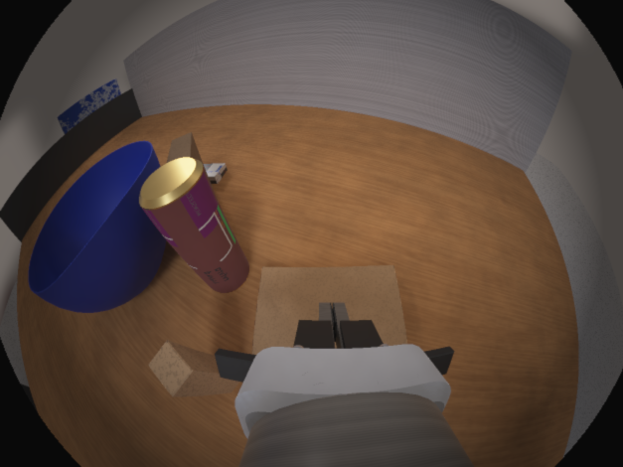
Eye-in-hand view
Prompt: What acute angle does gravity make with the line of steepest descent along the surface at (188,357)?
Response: ~1°

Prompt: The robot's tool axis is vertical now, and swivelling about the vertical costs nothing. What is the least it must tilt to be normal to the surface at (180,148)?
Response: ~0°

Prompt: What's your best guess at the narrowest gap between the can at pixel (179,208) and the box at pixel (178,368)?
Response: ~0.067 metres

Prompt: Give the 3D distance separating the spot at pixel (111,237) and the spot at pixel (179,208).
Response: ~0.079 metres

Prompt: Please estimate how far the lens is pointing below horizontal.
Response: ~52°

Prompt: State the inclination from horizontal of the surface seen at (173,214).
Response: ~90°

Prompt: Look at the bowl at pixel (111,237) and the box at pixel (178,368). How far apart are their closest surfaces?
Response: ~0.090 metres

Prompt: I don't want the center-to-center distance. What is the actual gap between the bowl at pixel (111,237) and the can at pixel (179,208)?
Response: ~0.026 metres

